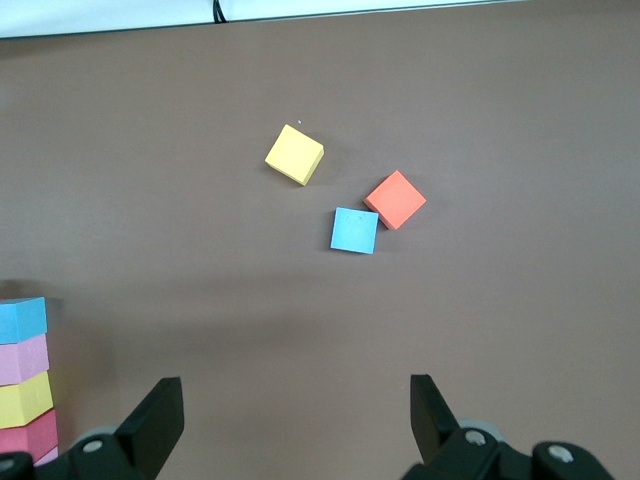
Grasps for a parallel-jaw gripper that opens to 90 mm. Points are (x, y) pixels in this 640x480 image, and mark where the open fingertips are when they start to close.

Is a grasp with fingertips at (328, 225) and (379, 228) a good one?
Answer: Yes

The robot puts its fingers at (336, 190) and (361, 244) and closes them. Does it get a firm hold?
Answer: No

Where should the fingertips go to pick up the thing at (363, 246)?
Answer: [[326, 226], [380, 234]]

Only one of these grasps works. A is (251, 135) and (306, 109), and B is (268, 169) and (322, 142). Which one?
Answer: B

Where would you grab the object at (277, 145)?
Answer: [[272, 144], [320, 172]]

